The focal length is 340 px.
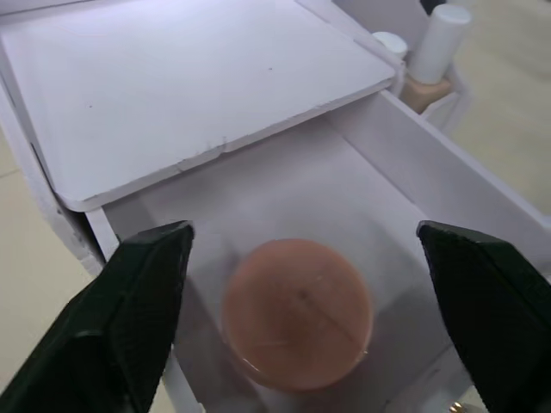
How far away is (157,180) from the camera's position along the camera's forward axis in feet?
0.382

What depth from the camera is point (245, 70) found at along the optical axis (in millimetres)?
154

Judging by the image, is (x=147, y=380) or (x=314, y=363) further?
(x=314, y=363)

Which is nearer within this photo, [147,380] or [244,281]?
[147,380]

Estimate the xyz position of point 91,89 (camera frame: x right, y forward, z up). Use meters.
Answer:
(-0.074, 0.137, 0.046)

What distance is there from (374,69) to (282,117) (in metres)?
0.061

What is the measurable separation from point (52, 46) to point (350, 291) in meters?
0.168

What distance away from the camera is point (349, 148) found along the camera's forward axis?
18.9 centimetres

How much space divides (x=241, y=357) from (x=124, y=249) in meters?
0.050

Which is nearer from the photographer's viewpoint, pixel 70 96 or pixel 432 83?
pixel 70 96

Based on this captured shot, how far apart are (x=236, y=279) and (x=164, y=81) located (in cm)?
8.9

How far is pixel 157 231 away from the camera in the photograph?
0.291 feet

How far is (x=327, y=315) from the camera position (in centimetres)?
10.8

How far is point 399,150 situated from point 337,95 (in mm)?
45

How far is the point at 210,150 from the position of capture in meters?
0.122

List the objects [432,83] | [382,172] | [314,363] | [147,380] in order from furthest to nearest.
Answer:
[432,83] → [382,172] → [314,363] → [147,380]

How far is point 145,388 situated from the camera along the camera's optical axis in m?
0.066

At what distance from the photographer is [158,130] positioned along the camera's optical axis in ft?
0.410

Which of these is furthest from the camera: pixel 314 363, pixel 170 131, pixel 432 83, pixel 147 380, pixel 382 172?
pixel 432 83

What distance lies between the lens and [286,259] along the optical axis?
0.121 metres

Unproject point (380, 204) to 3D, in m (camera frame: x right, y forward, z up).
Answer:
(0.053, 0.167, -0.001)

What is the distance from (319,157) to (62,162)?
119 millimetres

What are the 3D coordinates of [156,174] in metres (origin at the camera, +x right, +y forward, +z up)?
(-0.039, 0.114, 0.010)
